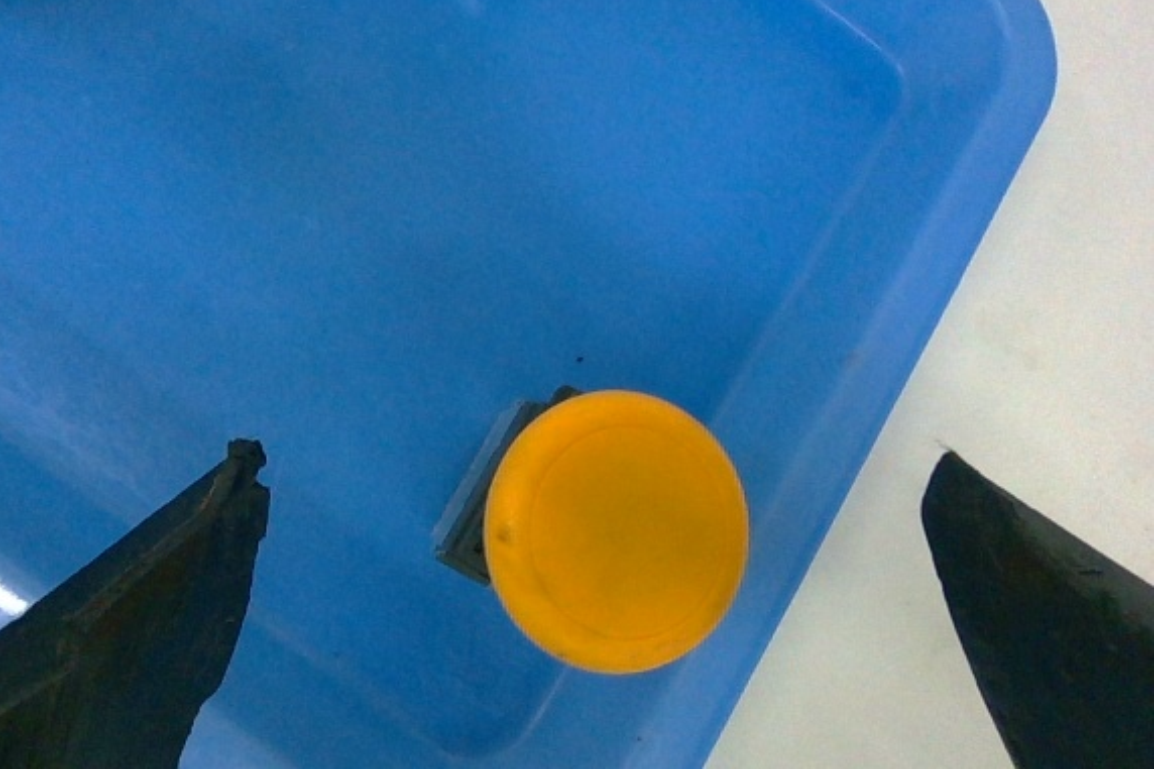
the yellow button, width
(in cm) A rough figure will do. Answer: Around 4 cm, I'd say.
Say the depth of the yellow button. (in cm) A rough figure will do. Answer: Maybe 11 cm.
